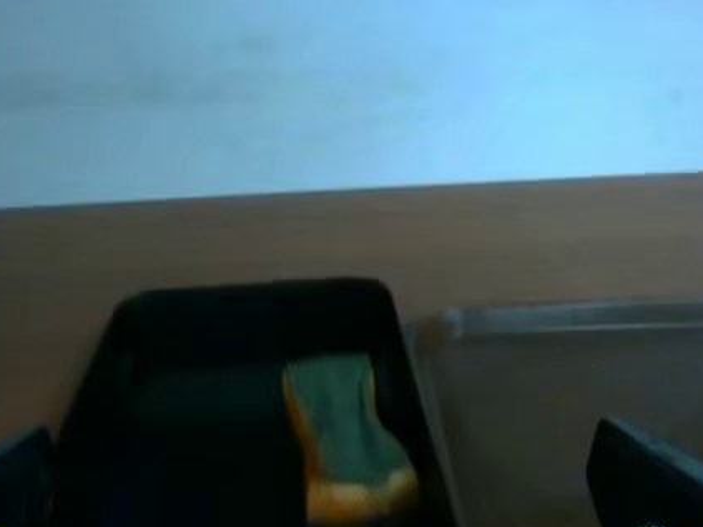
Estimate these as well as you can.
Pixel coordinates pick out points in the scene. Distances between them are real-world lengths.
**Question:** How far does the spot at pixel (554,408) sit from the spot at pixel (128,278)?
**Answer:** About 35.4 cm.

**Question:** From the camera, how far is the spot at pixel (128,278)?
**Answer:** About 46.7 cm.

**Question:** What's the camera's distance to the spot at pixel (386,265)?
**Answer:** About 48.0 cm.

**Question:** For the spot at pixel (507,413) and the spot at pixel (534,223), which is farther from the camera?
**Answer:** The spot at pixel (534,223).

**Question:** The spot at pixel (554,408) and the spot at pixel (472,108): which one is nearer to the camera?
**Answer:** The spot at pixel (554,408).

